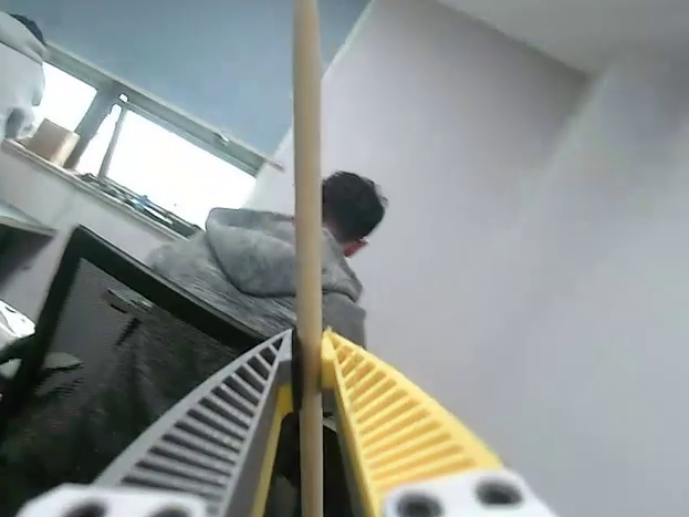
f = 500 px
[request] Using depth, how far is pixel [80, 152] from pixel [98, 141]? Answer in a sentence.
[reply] They're about 0.09 metres apart.
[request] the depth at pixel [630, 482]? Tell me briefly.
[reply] Roughly 1.01 metres from the viewpoint.
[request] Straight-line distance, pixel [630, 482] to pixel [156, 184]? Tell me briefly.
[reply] Just about 1.94 metres.
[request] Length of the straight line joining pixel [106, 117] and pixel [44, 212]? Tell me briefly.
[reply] Best guess: 0.47 metres.
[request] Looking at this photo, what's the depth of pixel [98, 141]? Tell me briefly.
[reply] Estimated at 2.11 metres.
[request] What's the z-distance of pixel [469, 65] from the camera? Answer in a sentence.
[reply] The camera is 2.00 metres from pixel [469, 65].
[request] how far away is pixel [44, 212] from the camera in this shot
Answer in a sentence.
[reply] Pixel [44, 212] sits about 2.01 metres away.
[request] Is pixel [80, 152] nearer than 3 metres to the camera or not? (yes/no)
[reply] Yes
